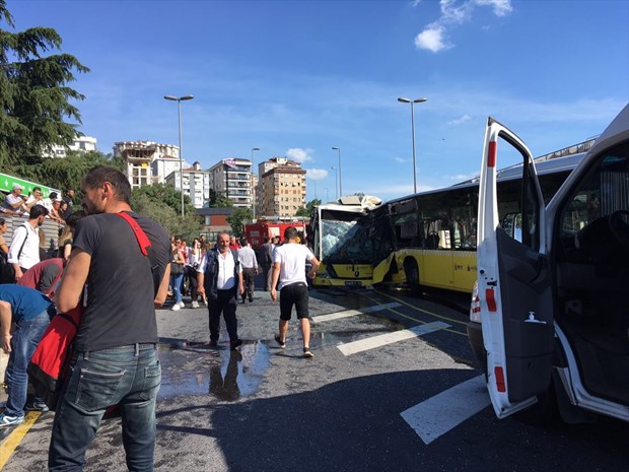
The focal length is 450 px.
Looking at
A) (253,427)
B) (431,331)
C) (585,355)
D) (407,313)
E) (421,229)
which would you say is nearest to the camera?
(585,355)

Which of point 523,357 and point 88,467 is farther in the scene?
point 88,467

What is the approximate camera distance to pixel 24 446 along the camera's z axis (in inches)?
148

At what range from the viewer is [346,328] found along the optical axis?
8.54 m

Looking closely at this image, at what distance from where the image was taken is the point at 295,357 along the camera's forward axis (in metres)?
6.49

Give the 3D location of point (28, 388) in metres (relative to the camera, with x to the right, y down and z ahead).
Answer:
(-3.09, 1.65, 4.88)

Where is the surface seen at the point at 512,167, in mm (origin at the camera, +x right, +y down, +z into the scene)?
(4051, -1388, 9203)

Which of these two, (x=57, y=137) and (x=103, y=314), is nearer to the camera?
(x=103, y=314)

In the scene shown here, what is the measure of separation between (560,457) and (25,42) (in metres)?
28.7

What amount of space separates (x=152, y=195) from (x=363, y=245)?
223 feet

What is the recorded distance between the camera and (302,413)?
4395 mm

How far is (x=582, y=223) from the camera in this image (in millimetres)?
4016

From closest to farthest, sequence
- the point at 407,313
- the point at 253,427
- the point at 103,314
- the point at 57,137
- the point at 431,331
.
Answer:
the point at 103,314 → the point at 253,427 → the point at 431,331 → the point at 407,313 → the point at 57,137

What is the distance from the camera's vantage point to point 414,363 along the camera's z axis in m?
5.99

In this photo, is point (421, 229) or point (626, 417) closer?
point (626, 417)

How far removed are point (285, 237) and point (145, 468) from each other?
181 inches

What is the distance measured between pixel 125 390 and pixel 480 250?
2302 millimetres

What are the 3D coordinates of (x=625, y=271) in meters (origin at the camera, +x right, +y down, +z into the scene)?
(2.39, 0.27, 3.46)

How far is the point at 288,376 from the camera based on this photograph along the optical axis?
18.5 ft

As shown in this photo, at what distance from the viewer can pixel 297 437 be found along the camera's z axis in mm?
3830

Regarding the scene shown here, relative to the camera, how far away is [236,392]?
5.10m

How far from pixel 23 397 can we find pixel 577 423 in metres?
4.90

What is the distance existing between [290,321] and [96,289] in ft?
23.4
